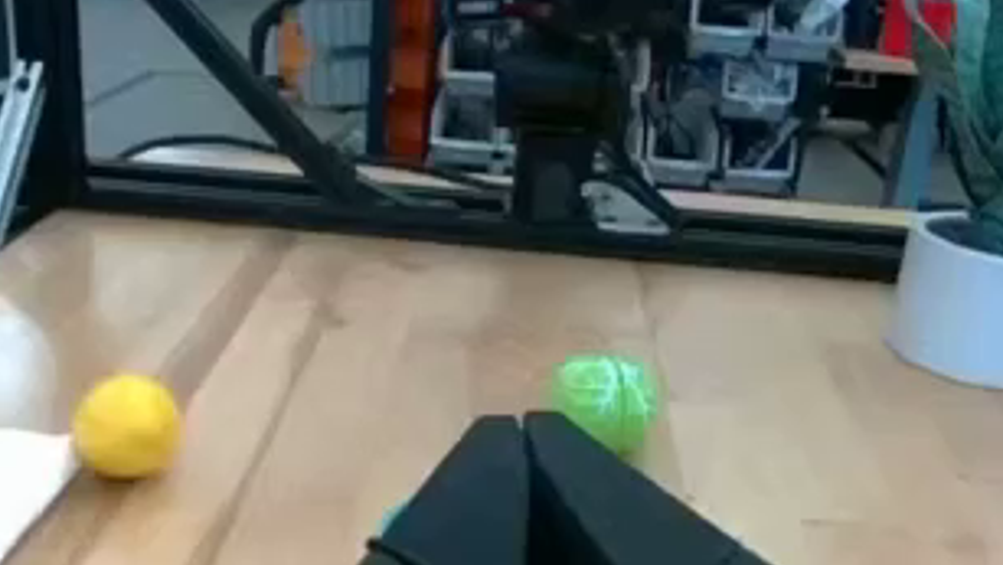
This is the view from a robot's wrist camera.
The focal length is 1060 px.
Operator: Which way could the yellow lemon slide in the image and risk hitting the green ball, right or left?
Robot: right
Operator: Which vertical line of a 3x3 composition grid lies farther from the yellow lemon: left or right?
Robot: right
